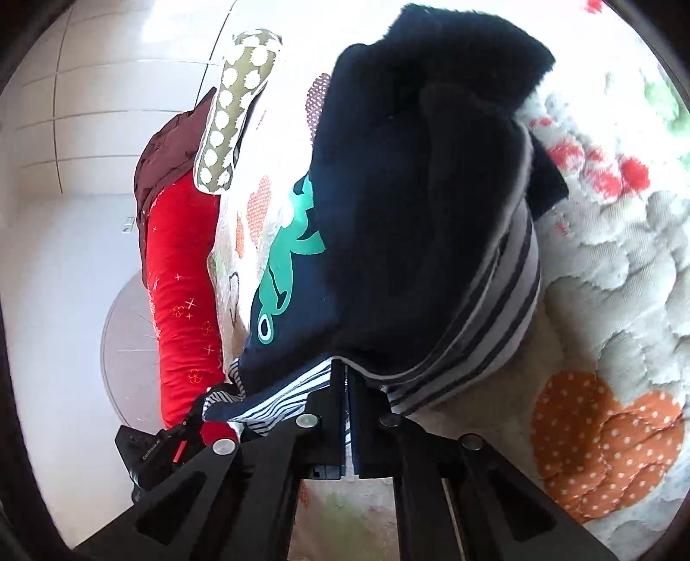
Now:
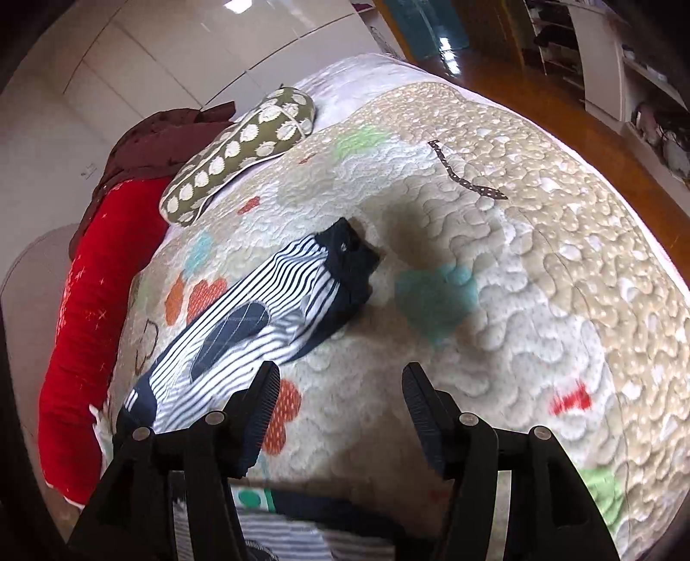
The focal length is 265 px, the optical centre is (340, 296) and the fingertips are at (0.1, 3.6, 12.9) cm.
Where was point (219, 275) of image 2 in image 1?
[260, 178]
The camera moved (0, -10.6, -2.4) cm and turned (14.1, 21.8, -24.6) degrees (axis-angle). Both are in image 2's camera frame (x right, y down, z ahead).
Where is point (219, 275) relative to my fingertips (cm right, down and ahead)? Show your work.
Match in image 1: (260, 178)
Lens distortion: too large to triangulate
Depth ~ 31.6 cm
Right of the camera ~ -15.6 cm
Down from the camera ~ -2.8 cm
Offset = (right, down, depth) - fingertips = (-15.6, -2.8, 31.6) - (0.1, 3.6, 12.9) = (-15.7, -6.4, 18.7) cm
Would the fingertips close on that exact spot? no
